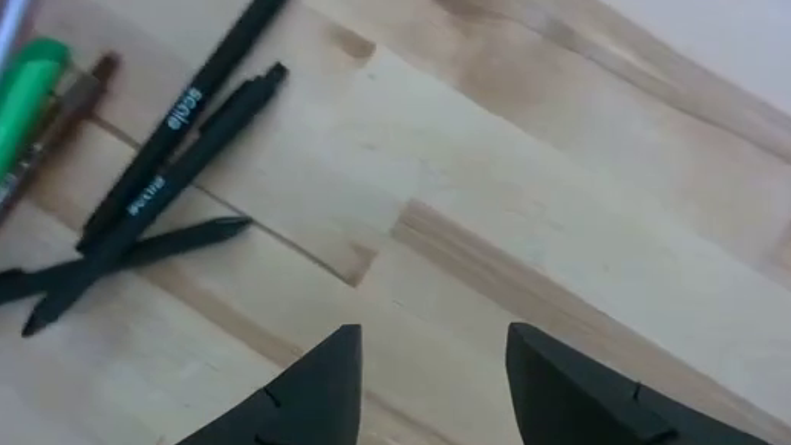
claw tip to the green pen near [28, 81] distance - 20.9 cm
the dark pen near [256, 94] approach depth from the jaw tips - 11.2 cm
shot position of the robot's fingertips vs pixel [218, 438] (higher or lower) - Higher
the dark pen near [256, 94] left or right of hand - Left
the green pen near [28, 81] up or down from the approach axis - Up
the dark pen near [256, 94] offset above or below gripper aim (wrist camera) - 5.0 cm up
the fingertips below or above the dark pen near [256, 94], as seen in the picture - Below
